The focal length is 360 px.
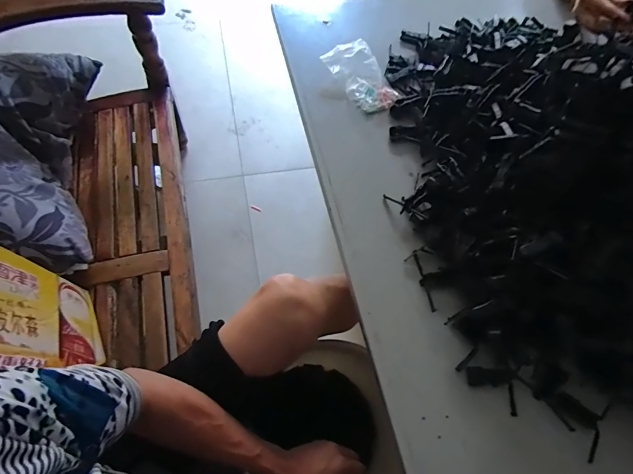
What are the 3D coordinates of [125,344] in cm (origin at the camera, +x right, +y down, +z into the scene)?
(-35.8, 20.1, 65.3)

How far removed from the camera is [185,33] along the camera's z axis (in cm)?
150.3

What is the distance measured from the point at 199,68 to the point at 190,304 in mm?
1076

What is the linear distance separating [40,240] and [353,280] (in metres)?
0.570

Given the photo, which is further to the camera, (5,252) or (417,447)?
(5,252)

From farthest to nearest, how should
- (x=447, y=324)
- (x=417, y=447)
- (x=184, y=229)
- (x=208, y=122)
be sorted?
(x=208, y=122)
(x=184, y=229)
(x=447, y=324)
(x=417, y=447)

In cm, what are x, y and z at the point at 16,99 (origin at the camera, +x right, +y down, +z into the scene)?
(-62.0, -28.3, 70.1)

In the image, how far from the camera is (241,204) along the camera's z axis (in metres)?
1.126

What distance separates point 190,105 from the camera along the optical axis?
1283 mm

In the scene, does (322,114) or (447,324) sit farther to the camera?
(322,114)

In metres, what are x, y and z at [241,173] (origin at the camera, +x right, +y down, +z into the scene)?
(-0.258, -0.216, 1.213)

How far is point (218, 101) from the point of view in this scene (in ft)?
4.399

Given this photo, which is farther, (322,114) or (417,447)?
(322,114)

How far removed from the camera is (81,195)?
0.790 meters

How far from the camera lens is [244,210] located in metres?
1.116

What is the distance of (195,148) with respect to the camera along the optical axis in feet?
4.038

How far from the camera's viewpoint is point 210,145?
1257mm

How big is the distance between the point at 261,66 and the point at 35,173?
3.198ft

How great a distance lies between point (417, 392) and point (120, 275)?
0.585 meters

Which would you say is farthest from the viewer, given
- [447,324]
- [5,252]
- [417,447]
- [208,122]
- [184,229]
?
[208,122]

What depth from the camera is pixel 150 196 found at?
0.785 meters

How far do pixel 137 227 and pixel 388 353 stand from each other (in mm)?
579

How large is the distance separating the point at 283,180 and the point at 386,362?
0.895m
